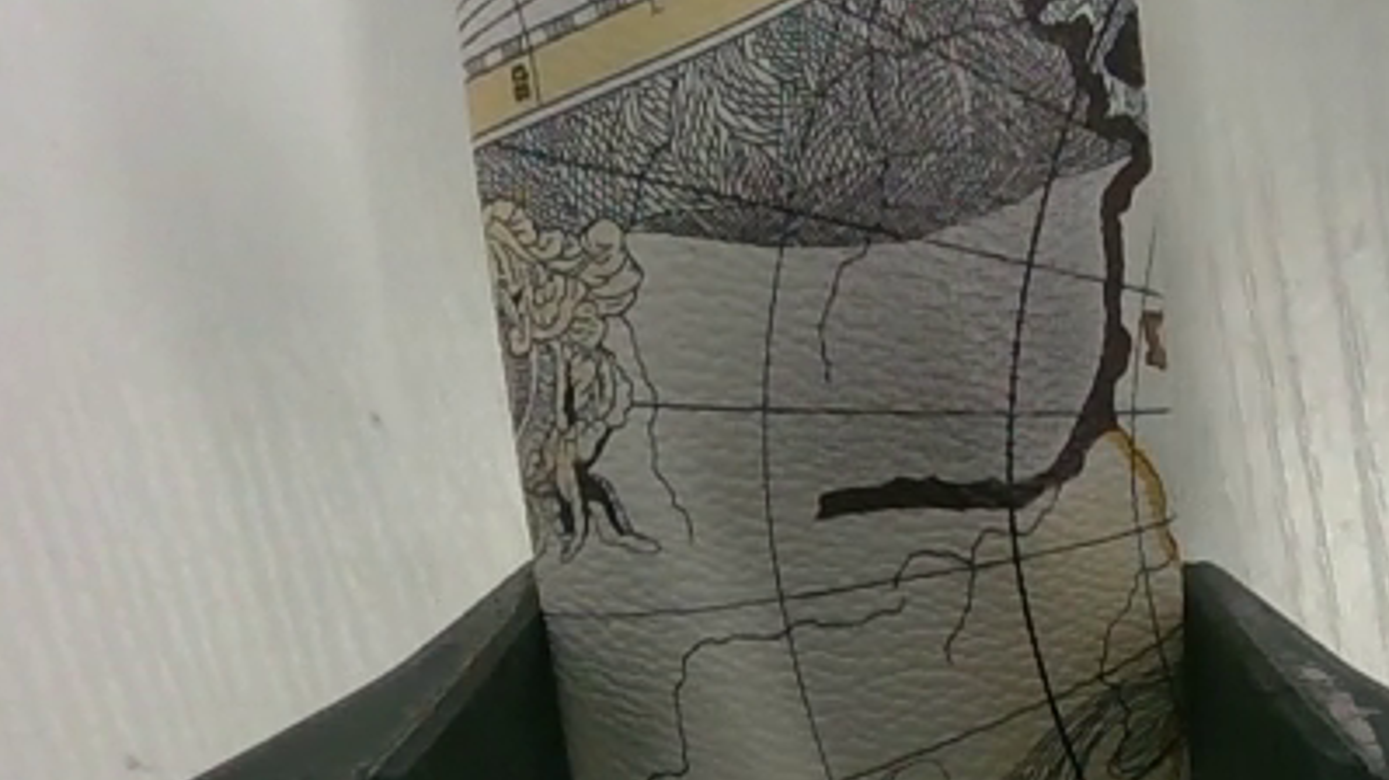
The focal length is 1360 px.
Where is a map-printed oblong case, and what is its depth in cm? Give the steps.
Location: (798, 1)
Opposite edges: (524, 471), (1163, 394)
Apparent size = √((1163 − 524)² + (471 − 394)²) = 644 px
Real size ≈ 5.7 cm
Depth = focal length × real size ÷ apparent size = 1360 × 5.7 ÷ 644 = 12.0 cm
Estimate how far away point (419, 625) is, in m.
0.163
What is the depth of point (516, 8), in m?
0.116
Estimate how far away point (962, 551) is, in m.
0.118
